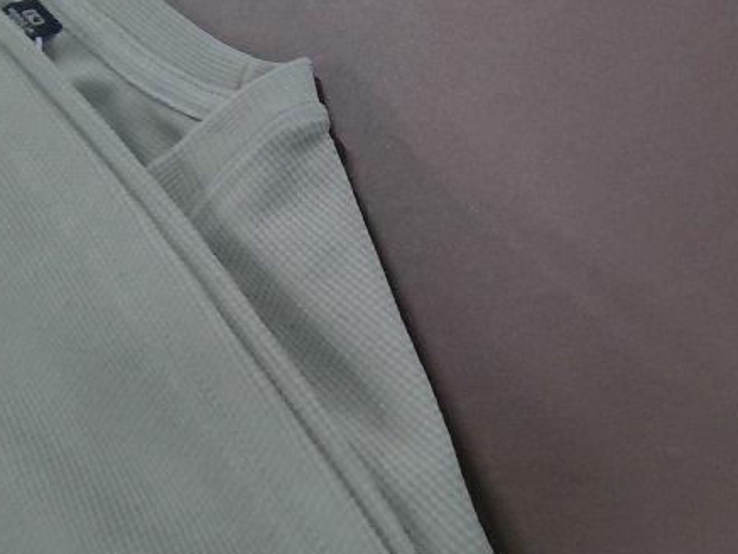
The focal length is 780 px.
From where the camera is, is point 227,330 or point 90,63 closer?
point 227,330

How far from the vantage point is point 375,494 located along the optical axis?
0.18 m

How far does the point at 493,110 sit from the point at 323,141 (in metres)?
0.05

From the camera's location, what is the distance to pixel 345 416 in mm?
201

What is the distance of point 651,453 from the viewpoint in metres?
0.20

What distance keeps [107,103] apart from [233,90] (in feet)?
0.14

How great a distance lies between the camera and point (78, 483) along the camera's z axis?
0.695ft

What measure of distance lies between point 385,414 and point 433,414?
12 millimetres

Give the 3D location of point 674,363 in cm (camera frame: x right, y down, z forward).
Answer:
(7.9, 2.3, 19.8)

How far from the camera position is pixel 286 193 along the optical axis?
227mm

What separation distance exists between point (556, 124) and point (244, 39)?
0.322ft

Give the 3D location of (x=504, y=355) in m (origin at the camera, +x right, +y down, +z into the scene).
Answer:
(0.036, 0.021, 0.208)

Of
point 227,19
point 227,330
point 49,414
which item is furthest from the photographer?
point 227,19

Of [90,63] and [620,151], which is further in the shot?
[90,63]

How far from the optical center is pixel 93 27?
0.837ft

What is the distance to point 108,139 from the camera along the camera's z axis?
225 mm

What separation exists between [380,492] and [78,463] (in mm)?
86

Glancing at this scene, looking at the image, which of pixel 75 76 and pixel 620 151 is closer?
pixel 620 151

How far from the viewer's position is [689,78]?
210 millimetres

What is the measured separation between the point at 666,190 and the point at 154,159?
147 millimetres

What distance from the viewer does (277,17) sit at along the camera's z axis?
0.24 m

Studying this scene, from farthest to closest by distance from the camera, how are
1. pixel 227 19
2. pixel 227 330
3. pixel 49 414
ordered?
1. pixel 227 19
2. pixel 49 414
3. pixel 227 330

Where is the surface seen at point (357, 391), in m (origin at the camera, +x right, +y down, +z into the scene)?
(-0.003, 0.030, 0.203)
